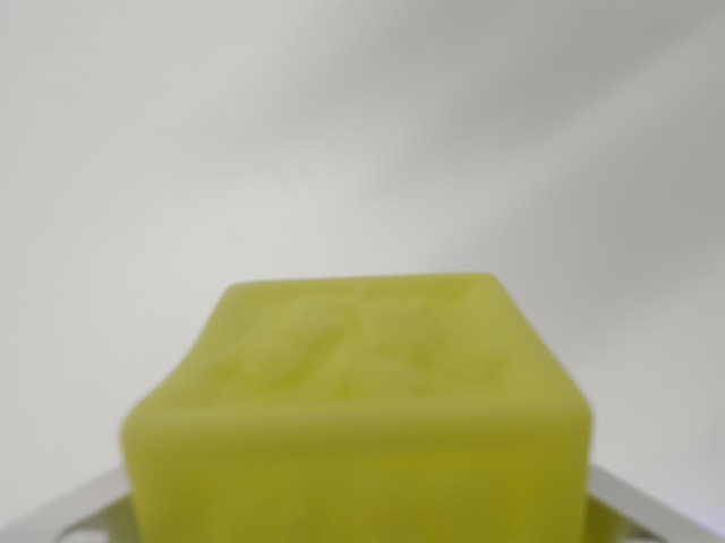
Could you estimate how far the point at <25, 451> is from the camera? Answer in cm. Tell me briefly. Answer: Around 42 cm.
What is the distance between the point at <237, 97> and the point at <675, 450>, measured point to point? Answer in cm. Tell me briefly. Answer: approx 38 cm
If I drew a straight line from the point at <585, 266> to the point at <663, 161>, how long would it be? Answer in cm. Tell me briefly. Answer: Best guess: 8 cm.
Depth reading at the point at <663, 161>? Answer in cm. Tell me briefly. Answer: Around 35 cm.
